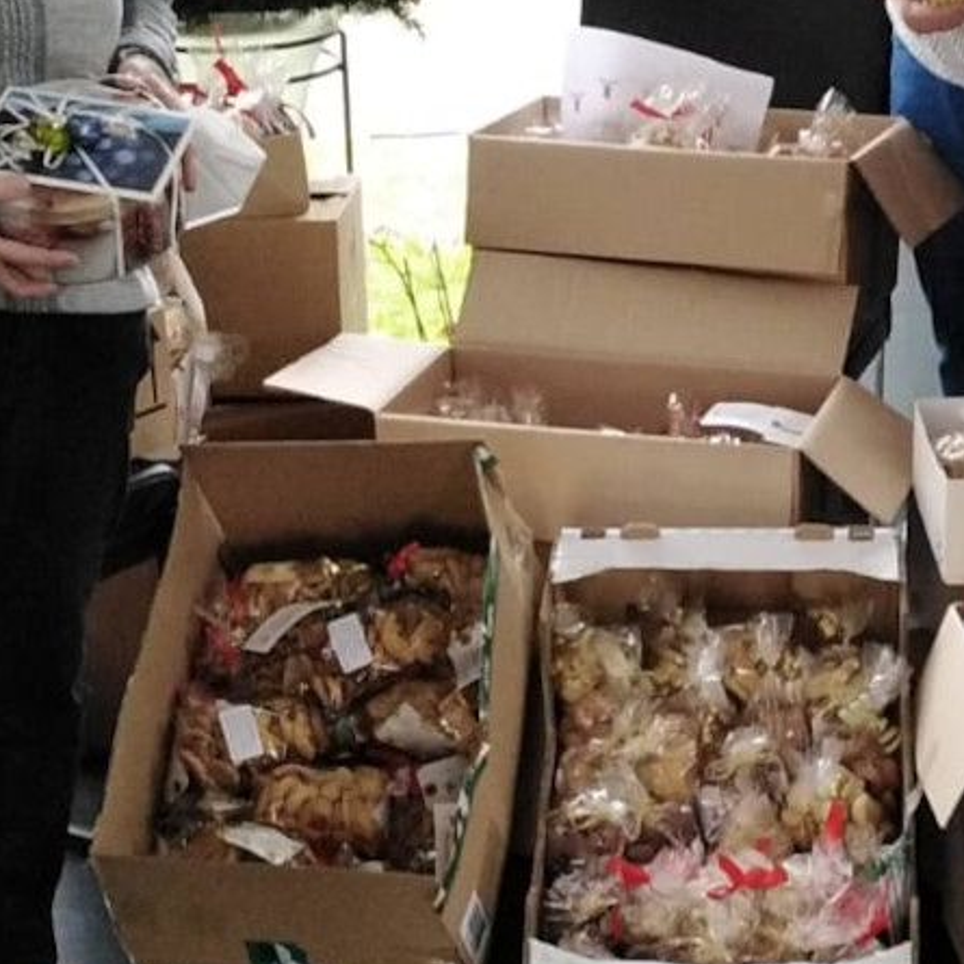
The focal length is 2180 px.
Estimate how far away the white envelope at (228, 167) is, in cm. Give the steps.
Endpoints: (207, 106), (199, 228)
Physical size ≈ 9.8 cm
Size in pixels = √((207 − 199)² + (228 − 106)²) = 122 px
Distance = focal length × physical size ÷ size in pixels = 2180 × 9.8 ÷ 122 = 175.1 cm
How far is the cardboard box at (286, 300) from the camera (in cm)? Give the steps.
Endpoints: (183, 260), (364, 215)
Physical size ≈ 21.9 cm
Size in pixels = √((364 − 183)² + (260 − 215)²) = 187 px
Distance = focal length × physical size ÷ size in pixels = 2180 × 21.9 ÷ 187 = 255.3 cm
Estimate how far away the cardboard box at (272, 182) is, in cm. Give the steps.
Endpoints: (275, 134), (275, 219)
Physical size ≈ 9.8 cm
Size in pixels = 219 − 134 = 85 px
Distance = focal length × physical size ÷ size in pixels = 2180 × 9.8 ÷ 85 = 251.3 cm
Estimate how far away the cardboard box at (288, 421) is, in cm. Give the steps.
Endpoints: (203, 421), (374, 420)
Physical size ≈ 19.9 cm
Size in pixels = √((374 − 203)² + (421 − 420)²) = 171 px
Distance = focal length × physical size ÷ size in pixels = 2180 × 19.9 ÷ 171 = 253.7 cm
